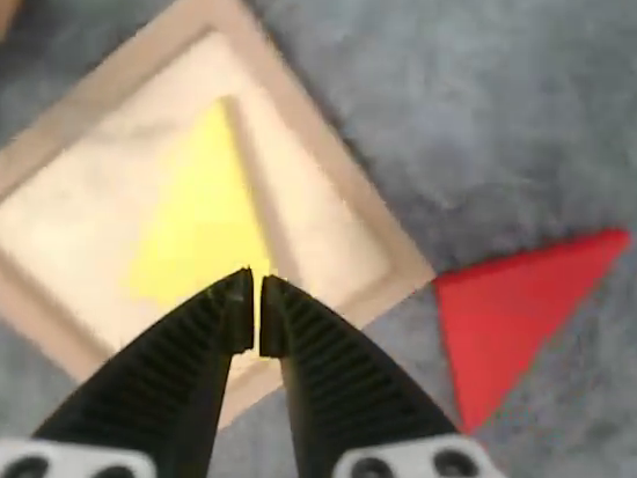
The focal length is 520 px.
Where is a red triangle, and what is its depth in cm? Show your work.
Position in the image: (513, 303)
Edges: (467, 268), (551, 335)
Size in pixels = √((551 − 467)² + (335 − 268)²) = 107 px
Real size ≈ 3.9 cm
Depth = focal length × real size / size in pixels = 520 × 3.9 / 107 = 19.0 cm
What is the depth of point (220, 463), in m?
0.206
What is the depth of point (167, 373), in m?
0.092
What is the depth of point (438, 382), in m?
0.203
